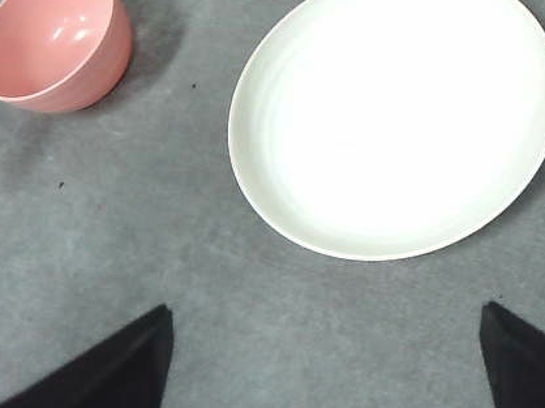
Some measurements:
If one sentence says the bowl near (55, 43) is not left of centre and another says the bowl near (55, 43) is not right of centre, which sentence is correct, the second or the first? the second
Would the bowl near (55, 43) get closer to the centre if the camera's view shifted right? no
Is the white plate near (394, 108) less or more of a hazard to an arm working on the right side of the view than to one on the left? more
